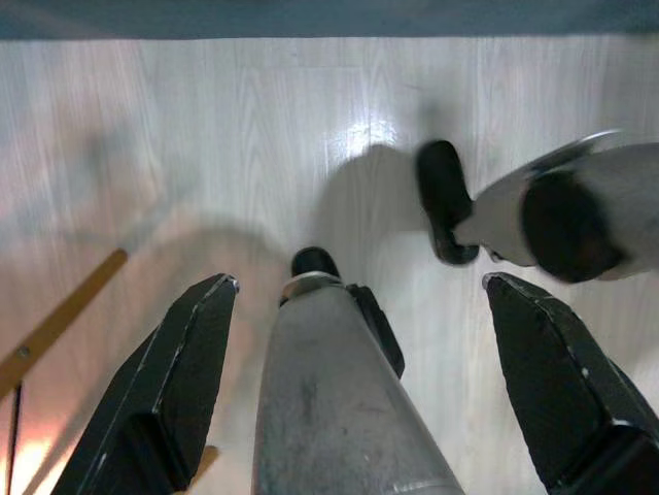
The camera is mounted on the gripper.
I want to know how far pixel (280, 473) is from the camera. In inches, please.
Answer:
5.2
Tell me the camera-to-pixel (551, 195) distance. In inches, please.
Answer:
11.3
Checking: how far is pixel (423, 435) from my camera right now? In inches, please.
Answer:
5.5
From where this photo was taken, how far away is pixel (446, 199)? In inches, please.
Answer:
22.6
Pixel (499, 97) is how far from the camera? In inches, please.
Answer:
24.3
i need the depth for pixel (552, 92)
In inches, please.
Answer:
24.6
